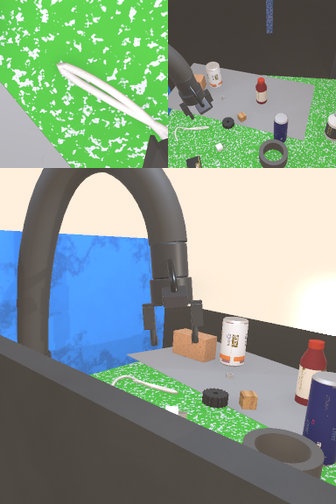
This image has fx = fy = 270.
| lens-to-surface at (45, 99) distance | 225 mm. |
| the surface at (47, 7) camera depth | 197 mm. |
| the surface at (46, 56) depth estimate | 211 mm. |
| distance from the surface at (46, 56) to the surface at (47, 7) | 38 mm. |
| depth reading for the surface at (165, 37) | 205 mm. |
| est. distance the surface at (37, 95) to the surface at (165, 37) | 107 mm. |
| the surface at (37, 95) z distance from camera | 224 mm. |
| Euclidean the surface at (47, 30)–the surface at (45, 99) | 57 mm. |
